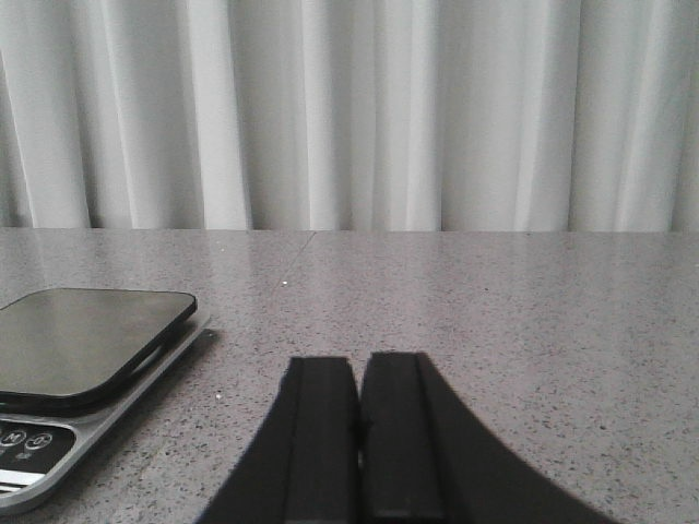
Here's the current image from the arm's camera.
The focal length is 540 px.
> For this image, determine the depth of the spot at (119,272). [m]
about 0.580 meters
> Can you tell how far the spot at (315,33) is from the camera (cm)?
about 66.6 centimeters
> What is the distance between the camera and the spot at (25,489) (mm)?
about 241 millimeters
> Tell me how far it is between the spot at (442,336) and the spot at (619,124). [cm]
about 43.3 centimeters
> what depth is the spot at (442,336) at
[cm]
about 41.4 centimeters
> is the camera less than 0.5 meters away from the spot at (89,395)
yes
